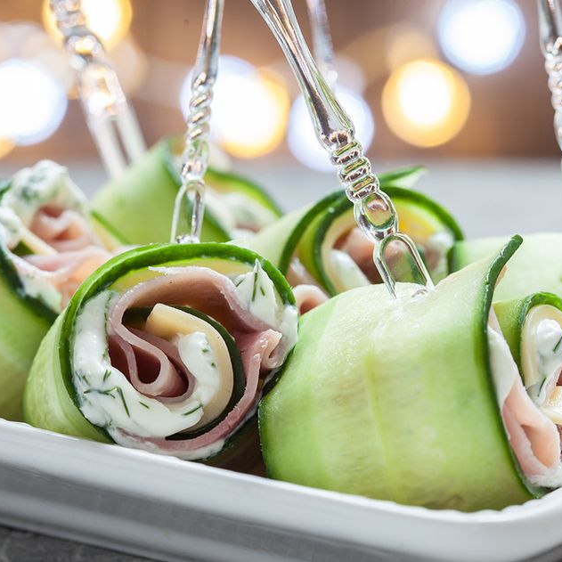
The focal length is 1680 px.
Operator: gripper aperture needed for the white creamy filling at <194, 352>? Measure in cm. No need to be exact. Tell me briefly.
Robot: Close to 3 cm.
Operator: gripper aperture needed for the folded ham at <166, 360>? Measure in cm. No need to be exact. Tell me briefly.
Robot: Roughly 3 cm.
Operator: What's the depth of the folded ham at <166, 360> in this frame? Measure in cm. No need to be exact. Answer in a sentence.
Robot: It's about 24 cm away.
